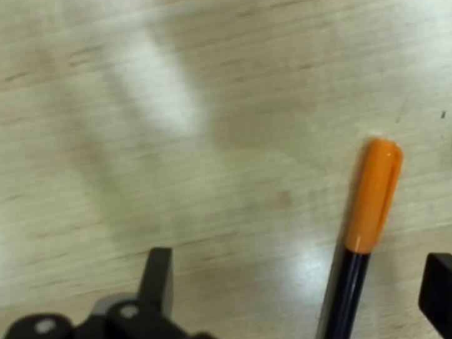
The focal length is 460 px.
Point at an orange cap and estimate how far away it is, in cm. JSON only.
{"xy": [385, 155], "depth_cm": 15.8}
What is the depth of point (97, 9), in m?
0.147
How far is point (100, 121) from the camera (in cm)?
16.0
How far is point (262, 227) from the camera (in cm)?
17.4
